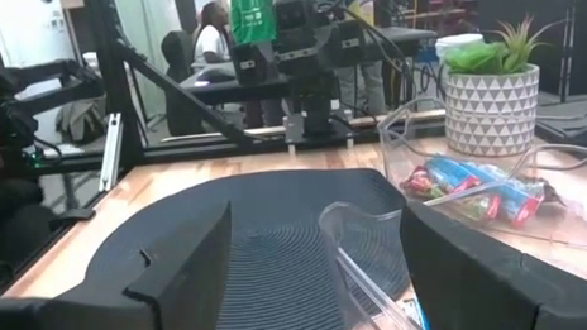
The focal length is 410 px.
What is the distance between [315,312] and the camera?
0.360 m

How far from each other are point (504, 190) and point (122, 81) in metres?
0.630

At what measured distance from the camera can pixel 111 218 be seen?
0.582 m

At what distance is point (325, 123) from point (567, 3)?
3.978 meters

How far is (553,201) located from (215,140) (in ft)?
1.881

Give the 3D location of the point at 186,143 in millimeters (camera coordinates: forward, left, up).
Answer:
(814, 216, 44)

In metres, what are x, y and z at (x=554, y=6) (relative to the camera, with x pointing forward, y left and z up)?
(3.701, -2.366, 1.437)

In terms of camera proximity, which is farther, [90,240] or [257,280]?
[90,240]

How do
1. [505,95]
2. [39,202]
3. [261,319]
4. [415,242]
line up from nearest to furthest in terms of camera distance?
[415,242] < [261,319] < [505,95] < [39,202]

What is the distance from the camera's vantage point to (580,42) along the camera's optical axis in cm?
371.9

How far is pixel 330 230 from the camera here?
0.291 meters

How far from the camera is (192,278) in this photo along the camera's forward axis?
7.1 centimetres

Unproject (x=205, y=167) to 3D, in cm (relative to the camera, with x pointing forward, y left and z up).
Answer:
(73.9, 16.1, -0.4)

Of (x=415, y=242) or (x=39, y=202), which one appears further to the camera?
(x=39, y=202)

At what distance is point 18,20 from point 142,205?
14.192ft

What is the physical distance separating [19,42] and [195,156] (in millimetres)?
4151

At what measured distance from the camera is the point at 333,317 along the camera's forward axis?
354mm

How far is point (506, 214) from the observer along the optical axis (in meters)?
0.449

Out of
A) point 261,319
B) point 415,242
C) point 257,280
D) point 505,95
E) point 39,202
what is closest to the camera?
point 415,242

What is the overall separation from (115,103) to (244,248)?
0.437m

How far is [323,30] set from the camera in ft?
1.910

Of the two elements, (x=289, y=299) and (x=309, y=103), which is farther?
(x=309, y=103)

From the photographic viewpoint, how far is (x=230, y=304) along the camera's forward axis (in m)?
0.381
